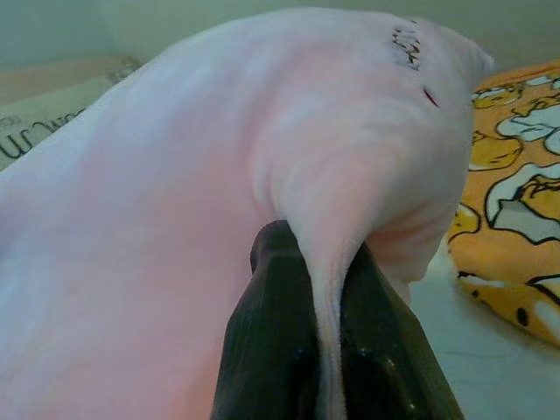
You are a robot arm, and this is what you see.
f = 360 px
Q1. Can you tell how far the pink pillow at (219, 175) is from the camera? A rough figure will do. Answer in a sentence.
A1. Seen from the camera, the pink pillow at (219, 175) lies at a depth of 12 centimetres.

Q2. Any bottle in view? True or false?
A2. false

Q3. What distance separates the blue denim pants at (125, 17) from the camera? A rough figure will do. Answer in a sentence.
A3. No blue denim pants in view, so I can't say.

